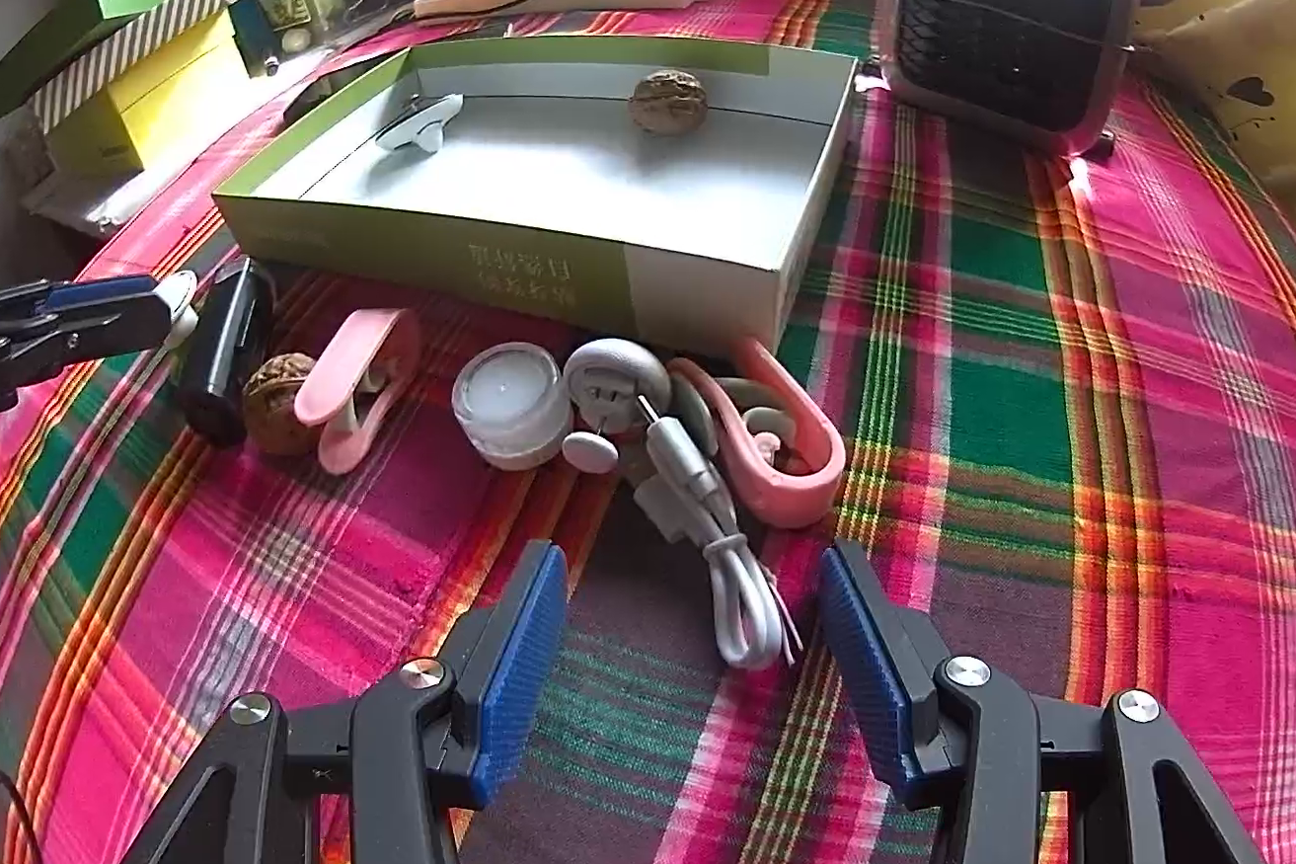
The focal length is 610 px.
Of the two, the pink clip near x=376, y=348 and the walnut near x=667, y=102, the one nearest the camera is the pink clip.
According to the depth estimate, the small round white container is 14 cm from the camera.
